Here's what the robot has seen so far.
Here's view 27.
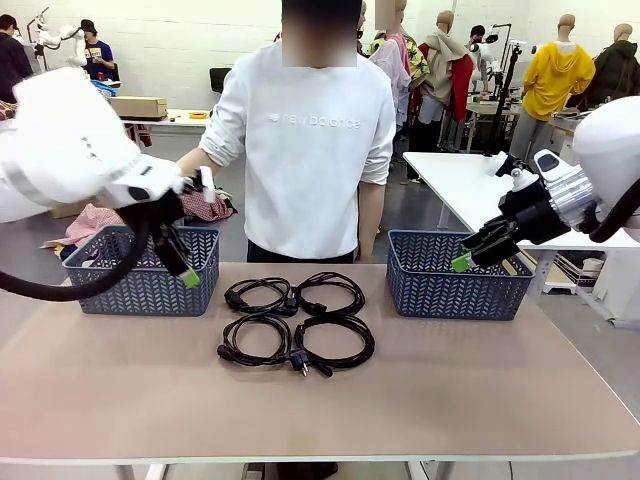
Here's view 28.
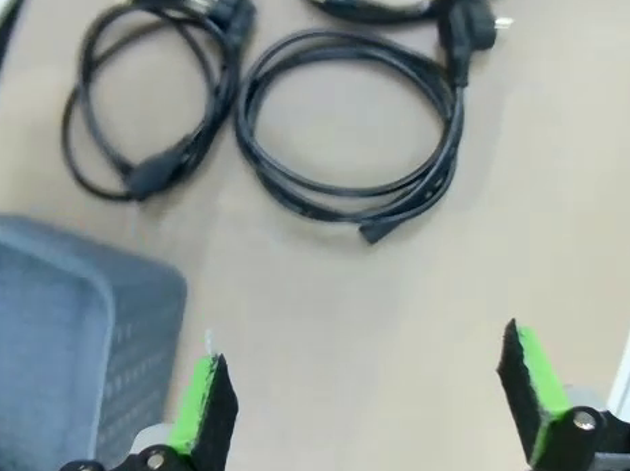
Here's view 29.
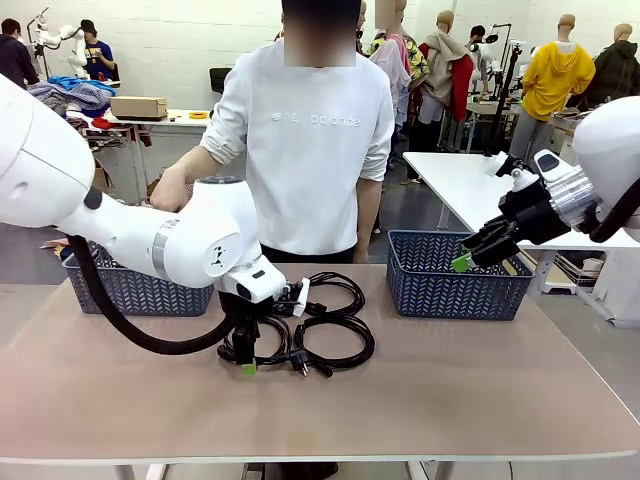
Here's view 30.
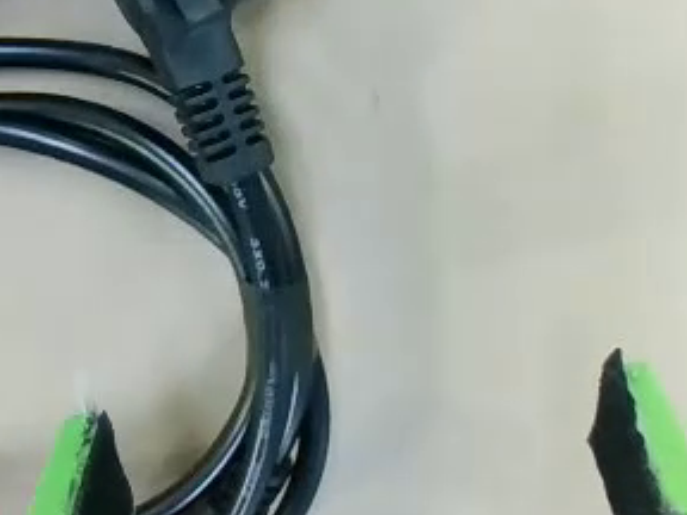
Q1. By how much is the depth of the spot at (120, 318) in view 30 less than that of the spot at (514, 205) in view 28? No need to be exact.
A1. 14cm

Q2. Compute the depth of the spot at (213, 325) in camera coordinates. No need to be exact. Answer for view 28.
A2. 37cm

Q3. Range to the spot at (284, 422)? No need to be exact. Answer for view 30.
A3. 17cm

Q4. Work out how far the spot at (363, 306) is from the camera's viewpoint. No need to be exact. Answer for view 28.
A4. 35cm

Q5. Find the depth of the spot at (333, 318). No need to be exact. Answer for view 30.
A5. 19cm

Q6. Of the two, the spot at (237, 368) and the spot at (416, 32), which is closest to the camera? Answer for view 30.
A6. The spot at (416, 32)

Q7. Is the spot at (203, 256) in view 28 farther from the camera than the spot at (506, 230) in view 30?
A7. Yes

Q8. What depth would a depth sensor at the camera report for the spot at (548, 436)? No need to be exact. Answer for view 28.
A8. 10cm

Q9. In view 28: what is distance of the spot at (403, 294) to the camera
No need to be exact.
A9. 35cm

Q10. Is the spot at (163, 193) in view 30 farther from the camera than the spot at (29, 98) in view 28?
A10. No

